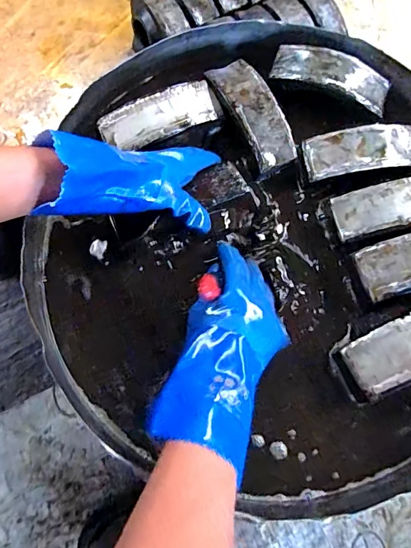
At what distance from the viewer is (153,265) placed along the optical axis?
50.8 centimetres

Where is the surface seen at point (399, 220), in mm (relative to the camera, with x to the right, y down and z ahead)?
(228, -67, 493)

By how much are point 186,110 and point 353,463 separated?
1.450 ft

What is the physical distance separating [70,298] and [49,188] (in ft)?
0.497

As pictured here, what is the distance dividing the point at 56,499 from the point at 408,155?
30.02 inches

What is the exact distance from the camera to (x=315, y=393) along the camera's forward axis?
500 millimetres

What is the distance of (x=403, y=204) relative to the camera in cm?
49.5

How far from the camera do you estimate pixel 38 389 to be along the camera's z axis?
76.9cm

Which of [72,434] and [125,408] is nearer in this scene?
[125,408]

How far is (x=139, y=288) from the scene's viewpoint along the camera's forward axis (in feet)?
1.661

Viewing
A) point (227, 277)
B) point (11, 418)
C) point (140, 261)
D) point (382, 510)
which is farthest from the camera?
point (382, 510)

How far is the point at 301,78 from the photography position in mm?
519

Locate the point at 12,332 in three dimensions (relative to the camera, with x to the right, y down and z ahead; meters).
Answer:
(-0.363, 0.104, 0.786)

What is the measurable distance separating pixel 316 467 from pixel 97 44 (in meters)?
0.988

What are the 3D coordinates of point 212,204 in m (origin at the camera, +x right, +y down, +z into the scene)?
(0.009, -0.087, 0.499)

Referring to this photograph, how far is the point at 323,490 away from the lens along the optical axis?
478 mm

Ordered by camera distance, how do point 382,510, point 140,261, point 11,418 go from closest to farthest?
point 140,261 < point 11,418 < point 382,510

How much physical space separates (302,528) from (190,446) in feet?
1.839

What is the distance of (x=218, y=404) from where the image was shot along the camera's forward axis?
38.1cm

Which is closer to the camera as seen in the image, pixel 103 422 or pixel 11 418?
pixel 103 422

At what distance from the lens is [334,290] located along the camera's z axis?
1.730 feet

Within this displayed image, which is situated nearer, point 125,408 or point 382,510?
point 125,408

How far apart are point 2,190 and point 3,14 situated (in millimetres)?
882
